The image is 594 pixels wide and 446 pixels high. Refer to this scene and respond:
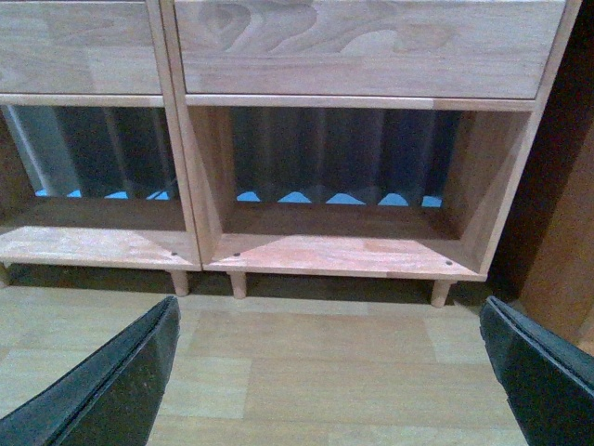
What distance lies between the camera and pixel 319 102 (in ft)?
1.907

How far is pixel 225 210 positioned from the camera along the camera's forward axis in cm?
90.0

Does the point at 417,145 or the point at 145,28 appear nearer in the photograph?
the point at 145,28

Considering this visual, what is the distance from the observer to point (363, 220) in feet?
3.157

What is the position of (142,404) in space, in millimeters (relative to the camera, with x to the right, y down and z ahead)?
(-34, 39, 81)

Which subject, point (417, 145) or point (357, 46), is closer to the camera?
point (357, 46)

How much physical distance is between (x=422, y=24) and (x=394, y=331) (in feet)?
1.893

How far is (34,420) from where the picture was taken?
60 millimetres

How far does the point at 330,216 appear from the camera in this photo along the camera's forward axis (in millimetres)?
980

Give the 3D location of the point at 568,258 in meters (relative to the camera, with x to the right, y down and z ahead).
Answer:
(0.506, 0.059, 0.682)

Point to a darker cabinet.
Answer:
(566,233)

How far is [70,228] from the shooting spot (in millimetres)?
948

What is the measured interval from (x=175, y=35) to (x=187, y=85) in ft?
0.240

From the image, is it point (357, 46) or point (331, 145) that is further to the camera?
point (331, 145)

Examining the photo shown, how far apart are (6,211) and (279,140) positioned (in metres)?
0.733

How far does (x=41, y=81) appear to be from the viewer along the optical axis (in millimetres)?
598

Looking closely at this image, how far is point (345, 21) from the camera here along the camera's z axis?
522 mm

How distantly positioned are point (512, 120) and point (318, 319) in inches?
21.21
